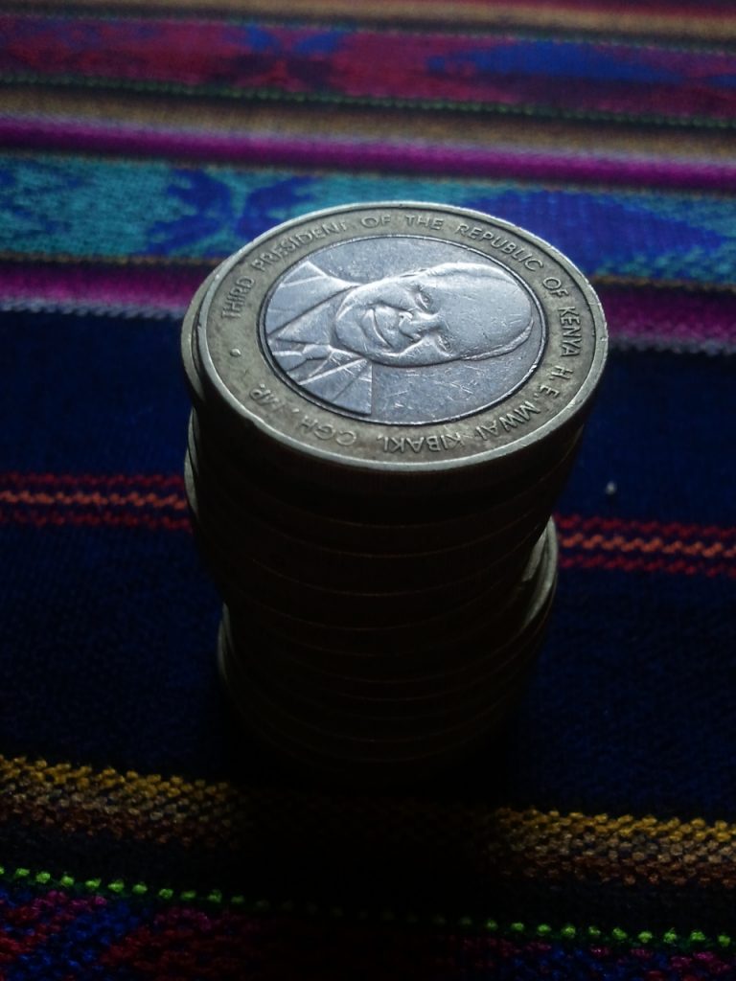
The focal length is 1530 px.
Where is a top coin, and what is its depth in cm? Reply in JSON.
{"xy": [401, 337], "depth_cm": 10.3}
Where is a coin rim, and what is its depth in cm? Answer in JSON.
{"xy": [392, 427], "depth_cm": 9.9}
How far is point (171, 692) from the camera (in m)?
0.126
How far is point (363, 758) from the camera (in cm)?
11.6
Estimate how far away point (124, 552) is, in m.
0.137
